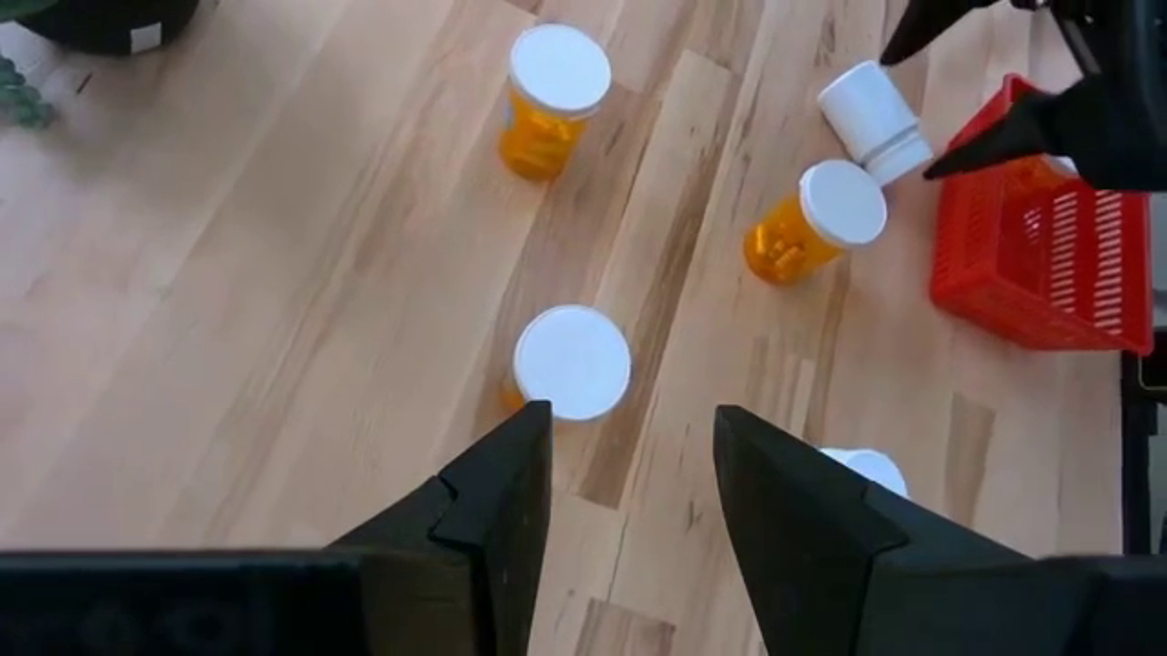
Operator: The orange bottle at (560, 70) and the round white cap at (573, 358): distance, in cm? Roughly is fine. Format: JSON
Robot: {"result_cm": 13}
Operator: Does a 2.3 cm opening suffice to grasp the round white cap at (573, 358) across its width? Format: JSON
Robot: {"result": false}
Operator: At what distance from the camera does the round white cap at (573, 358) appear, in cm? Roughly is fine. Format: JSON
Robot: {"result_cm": 22}
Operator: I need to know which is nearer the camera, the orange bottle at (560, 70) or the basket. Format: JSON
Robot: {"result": "orange bottle"}
